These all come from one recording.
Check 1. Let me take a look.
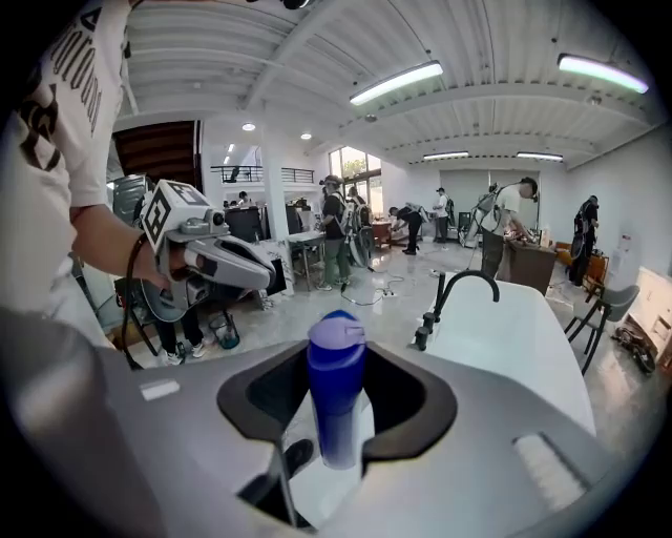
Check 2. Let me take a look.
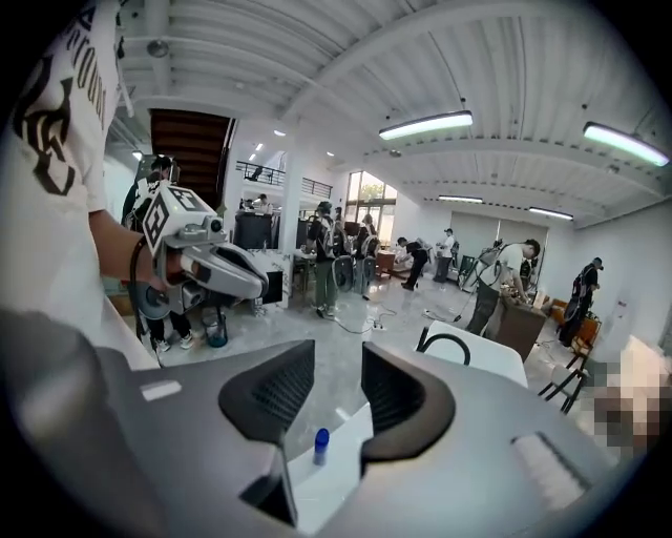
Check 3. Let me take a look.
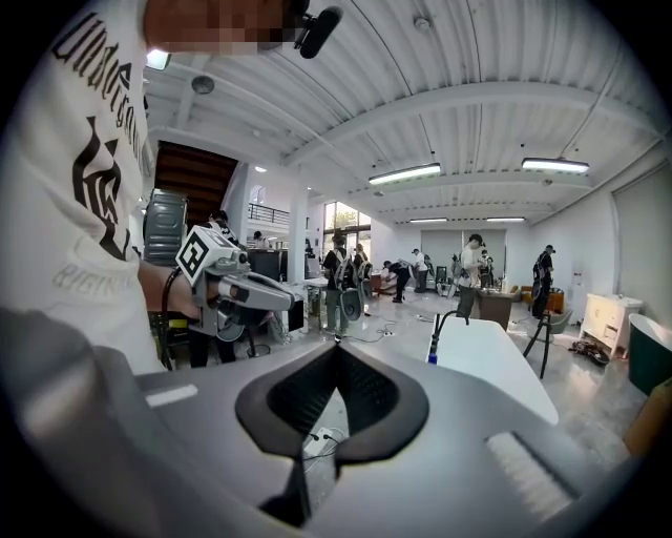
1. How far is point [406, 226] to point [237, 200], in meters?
5.14 m
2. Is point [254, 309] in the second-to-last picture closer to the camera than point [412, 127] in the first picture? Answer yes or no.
Yes
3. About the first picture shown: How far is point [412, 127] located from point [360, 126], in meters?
1.22 m
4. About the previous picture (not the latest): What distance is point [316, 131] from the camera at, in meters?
2.43 m
